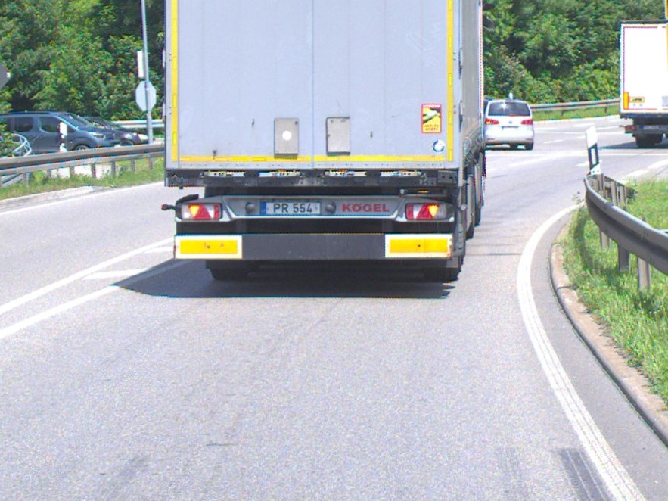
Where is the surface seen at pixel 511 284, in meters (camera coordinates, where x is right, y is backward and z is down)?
(1.65, -24.07, 0.31)

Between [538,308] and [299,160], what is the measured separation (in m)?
2.36

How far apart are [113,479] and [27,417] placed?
256cm

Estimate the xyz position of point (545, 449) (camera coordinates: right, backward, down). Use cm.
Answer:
(99, -1223, 93)

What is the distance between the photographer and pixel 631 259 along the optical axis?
77.9 ft

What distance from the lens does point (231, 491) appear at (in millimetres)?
10725

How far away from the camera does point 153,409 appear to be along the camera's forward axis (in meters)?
13.8

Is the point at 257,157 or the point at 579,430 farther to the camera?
the point at 257,157

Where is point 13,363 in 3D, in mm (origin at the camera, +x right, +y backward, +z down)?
(-2024, -16465, 712)

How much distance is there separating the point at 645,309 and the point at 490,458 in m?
6.19

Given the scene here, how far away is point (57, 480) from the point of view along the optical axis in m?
11.1

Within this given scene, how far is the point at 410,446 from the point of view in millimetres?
12346

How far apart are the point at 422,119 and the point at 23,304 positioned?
363cm

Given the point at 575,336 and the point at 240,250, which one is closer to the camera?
the point at 575,336

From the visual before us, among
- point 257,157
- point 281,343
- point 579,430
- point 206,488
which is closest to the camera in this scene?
point 206,488

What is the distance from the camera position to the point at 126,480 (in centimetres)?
1120

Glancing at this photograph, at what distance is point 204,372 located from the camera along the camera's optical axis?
15.8 meters

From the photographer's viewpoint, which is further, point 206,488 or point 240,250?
point 240,250

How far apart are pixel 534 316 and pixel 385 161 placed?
242 centimetres

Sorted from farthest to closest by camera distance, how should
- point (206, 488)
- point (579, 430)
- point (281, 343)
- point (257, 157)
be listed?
point (257, 157), point (281, 343), point (579, 430), point (206, 488)

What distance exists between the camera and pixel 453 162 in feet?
70.9

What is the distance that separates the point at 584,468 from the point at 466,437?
4.06 feet

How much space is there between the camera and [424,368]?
16.0 metres
